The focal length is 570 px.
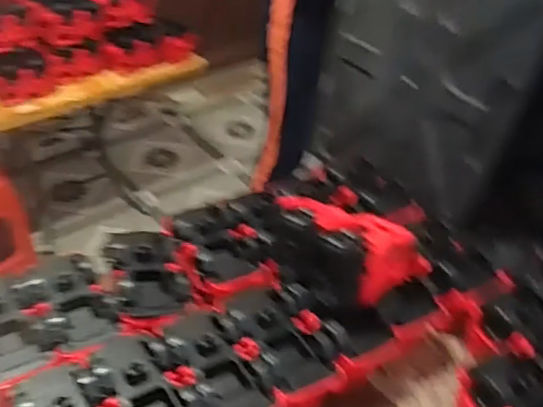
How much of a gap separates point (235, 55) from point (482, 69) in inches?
77.74

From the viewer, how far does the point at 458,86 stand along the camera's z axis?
36.24 inches

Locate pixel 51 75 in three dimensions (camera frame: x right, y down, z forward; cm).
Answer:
(-59.8, -34.2, 152.7)

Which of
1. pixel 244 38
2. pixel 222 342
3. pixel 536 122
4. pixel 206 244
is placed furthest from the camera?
pixel 244 38

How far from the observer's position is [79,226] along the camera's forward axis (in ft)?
6.389

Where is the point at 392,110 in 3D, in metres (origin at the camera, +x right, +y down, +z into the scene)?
(0.183, -0.142, 0.974)

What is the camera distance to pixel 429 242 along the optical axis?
81.9cm

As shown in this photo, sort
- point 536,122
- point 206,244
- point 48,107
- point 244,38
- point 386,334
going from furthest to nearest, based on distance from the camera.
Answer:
point 244,38 > point 48,107 > point 536,122 > point 206,244 > point 386,334

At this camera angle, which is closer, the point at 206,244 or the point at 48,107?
the point at 206,244

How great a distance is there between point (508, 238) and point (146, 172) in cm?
163.5

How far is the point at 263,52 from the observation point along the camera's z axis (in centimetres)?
145.0

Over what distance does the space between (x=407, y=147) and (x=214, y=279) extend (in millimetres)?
412

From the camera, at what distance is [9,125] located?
134.2 cm

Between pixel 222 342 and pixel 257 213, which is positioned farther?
pixel 257 213

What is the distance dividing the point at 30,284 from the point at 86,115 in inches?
63.45

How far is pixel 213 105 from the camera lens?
8.952 ft

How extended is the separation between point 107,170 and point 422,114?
1.666 metres

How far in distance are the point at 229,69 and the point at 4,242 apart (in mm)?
1496

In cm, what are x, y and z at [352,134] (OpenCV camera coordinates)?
(13.4, -11.4, 106.0)

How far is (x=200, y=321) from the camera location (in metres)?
0.637

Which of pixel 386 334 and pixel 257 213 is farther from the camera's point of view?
pixel 257 213

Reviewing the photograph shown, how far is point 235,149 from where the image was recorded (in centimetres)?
238.5

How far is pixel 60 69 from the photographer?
155.8cm
